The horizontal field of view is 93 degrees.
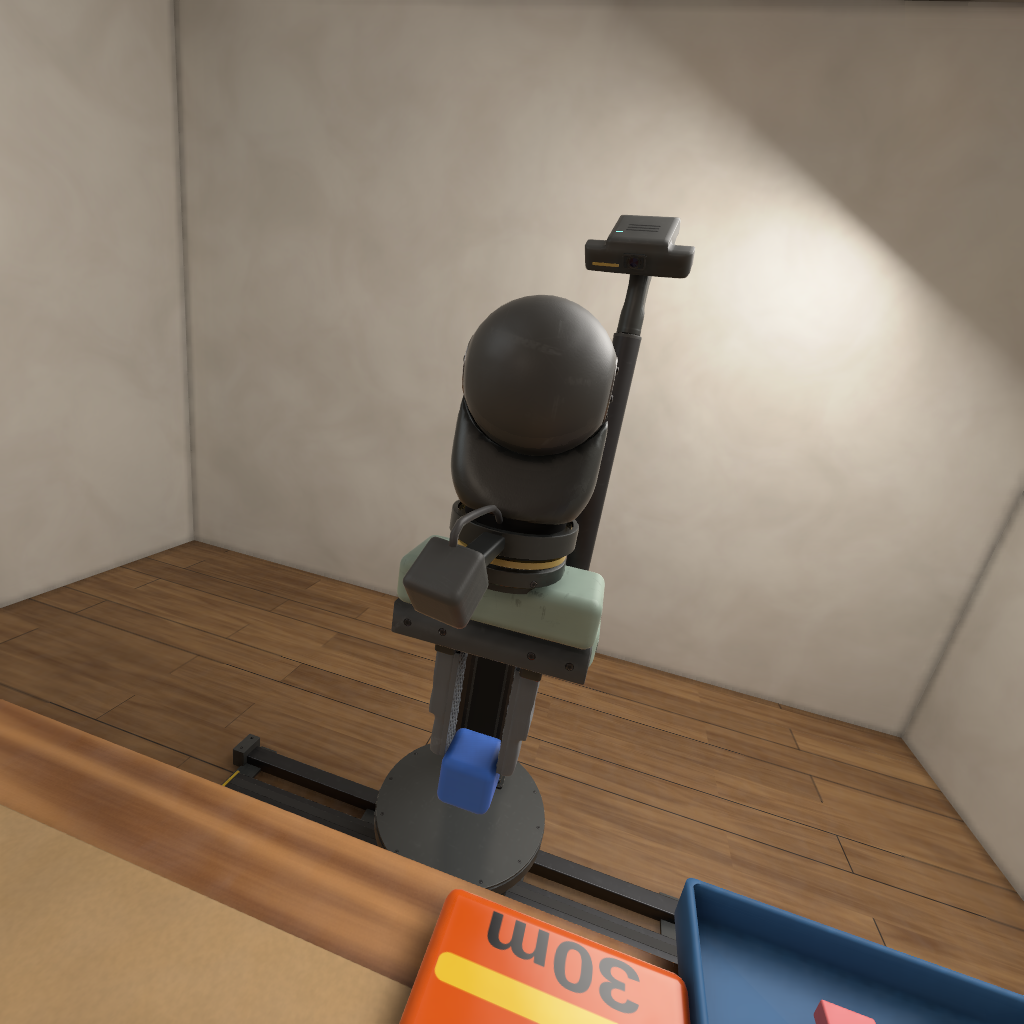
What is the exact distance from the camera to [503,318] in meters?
0.213

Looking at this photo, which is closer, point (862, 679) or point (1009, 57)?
point (1009, 57)

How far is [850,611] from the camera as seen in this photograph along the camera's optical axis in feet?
6.684

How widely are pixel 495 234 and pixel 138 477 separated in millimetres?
2105

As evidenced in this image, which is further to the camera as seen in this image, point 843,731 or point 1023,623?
point 843,731

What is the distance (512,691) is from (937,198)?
230.8 cm

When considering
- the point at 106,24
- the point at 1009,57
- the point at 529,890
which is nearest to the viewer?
the point at 529,890

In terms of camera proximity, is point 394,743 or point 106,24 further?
point 106,24

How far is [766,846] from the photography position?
58.52 inches

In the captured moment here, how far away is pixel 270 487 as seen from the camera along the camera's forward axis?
260.6 centimetres

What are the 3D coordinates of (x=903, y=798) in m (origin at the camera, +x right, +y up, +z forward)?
(1.447, -1.059, 1.773)

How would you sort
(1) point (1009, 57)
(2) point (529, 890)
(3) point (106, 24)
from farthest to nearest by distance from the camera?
(3) point (106, 24)
(1) point (1009, 57)
(2) point (529, 890)

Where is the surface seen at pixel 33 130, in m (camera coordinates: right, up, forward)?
(-1.737, 1.385, 1.742)

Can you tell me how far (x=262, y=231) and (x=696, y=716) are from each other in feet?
9.641

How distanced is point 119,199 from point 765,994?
3075 millimetres

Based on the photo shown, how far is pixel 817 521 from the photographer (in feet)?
6.500

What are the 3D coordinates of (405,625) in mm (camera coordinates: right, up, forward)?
(-59, -63, 268)

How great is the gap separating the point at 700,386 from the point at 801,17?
3.978ft

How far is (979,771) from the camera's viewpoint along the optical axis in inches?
66.76

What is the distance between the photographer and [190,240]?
7.730 ft

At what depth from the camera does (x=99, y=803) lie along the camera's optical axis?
19.90 inches

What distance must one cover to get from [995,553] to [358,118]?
10.179 ft

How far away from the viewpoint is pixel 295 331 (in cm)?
234.0
